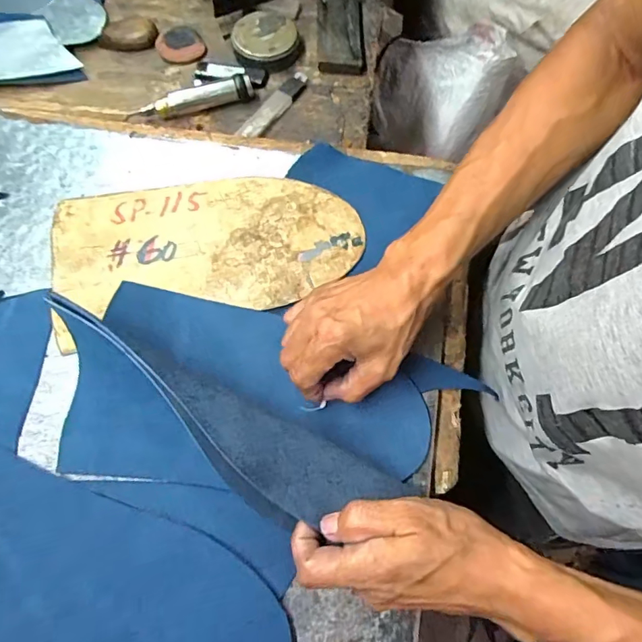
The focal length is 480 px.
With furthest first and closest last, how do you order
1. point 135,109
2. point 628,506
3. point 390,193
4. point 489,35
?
1. point 489,35
2. point 135,109
3. point 390,193
4. point 628,506

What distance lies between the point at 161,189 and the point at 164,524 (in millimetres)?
302

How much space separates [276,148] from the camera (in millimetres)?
485

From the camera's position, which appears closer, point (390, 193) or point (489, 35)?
point (390, 193)

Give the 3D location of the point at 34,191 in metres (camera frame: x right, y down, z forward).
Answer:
(-0.282, -0.127, 0.466)

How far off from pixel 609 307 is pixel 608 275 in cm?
2.5

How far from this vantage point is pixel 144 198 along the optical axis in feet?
1.495

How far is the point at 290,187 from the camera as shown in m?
0.461

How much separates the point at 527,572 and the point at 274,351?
235mm

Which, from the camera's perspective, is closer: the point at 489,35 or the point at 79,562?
the point at 79,562

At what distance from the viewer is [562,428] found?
303 millimetres

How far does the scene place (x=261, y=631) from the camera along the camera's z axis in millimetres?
330

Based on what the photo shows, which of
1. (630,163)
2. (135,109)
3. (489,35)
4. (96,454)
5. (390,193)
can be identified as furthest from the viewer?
(489,35)

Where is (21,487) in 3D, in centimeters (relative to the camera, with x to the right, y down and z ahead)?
(-22.8, 12.6, 36.1)

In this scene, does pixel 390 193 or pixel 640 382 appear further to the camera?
pixel 390 193

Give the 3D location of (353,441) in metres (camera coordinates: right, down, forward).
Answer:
(0.026, 0.095, 0.375)

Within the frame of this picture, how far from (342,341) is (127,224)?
0.252 meters

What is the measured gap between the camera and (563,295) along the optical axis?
0.301m

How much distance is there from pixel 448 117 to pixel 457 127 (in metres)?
0.025

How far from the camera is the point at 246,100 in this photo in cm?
53.8

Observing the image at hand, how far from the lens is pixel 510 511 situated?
51.9cm

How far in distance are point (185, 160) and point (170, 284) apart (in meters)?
0.140

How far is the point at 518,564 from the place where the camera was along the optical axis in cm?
26.2
